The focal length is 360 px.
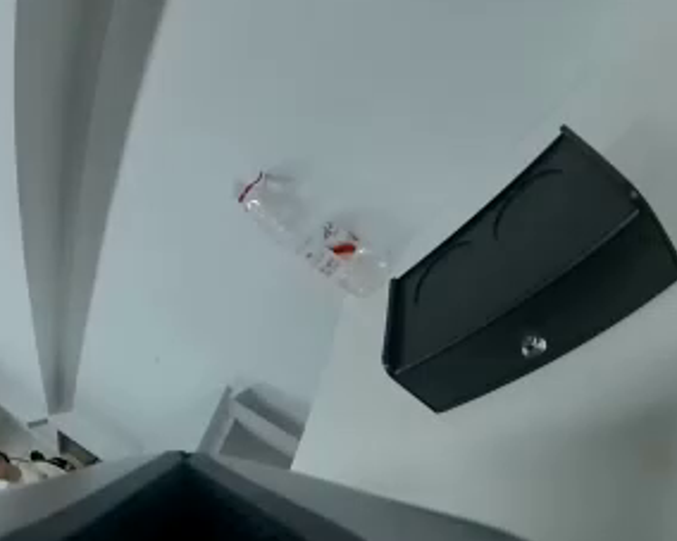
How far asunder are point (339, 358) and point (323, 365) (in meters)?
0.361

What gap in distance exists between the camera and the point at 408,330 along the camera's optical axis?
14.70 inches

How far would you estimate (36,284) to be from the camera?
2.634 feet

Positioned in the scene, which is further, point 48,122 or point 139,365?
point 139,365

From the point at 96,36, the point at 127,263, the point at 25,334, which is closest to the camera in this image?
the point at 96,36

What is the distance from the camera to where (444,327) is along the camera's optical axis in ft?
1.098

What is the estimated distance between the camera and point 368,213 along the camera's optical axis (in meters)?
0.653

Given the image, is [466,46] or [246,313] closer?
[466,46]

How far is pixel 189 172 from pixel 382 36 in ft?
1.341

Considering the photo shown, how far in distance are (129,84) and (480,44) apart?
0.550m

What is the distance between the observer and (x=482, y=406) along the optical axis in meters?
0.338

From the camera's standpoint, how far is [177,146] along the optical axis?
23.70 inches

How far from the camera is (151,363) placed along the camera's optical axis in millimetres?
1189

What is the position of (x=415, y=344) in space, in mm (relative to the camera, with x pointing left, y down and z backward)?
(-73, 67, -350)

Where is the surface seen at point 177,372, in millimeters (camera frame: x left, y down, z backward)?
(565, 384, -1194)

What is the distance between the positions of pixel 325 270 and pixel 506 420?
0.388 meters

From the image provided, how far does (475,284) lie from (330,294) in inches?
18.91

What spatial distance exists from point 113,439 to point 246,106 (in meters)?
2.571

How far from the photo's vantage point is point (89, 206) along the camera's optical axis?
2.378ft

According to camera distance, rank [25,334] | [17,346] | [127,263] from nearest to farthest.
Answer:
[127,263] → [25,334] → [17,346]

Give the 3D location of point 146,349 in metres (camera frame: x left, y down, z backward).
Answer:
(0.660, 0.287, -1.130)

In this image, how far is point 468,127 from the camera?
0.534 meters

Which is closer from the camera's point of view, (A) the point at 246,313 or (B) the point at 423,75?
(B) the point at 423,75
